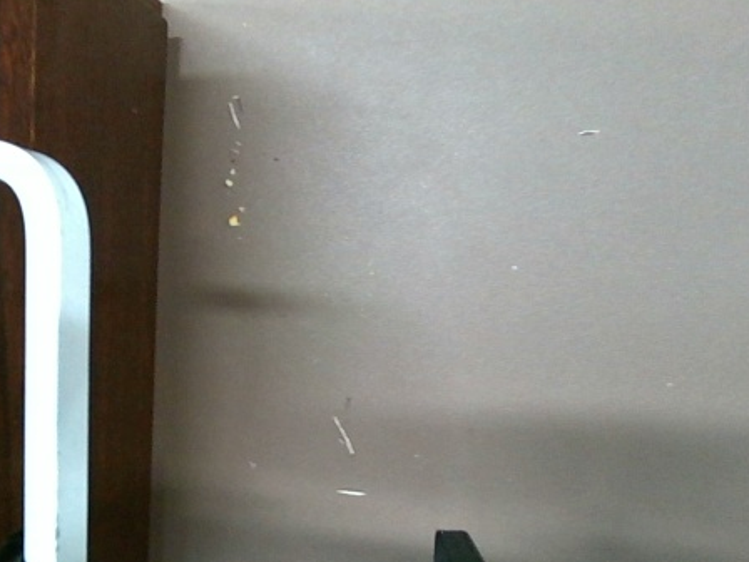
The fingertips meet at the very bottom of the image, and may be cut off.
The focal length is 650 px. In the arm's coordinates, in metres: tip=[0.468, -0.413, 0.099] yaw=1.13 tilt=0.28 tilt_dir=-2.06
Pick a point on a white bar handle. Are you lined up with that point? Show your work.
White bar handle: at (59, 395)
Going straight down, the gripper lands at: (333, 431)
Gap right in the picture ≈ -0.027 m
Gap up in the picture ≈ 0.045 m
Picture right, in the arm's axes = (cos(yaw), sin(yaw)) = (cos(1.13), sin(1.13)) = (0.427, 0.904)
Picture up, in the arm's axes = (-sin(yaw), cos(yaw)) = (-0.904, 0.427)
Move = gap right · picture right + gap up · picture up = -0.027 · (0.427, 0.904) + 0.045 · (-0.904, 0.427) = (-0.052, -0.005) m
Target = tip + move = (0.468, -0.413) + (-0.052, -0.005) = (0.416, -0.418) m
Length of the move = √((-0.052)² + (-0.005)²) = 0.052 m
Lined up (within 0.02 m)? 0.052 ≥ 0.02, so no
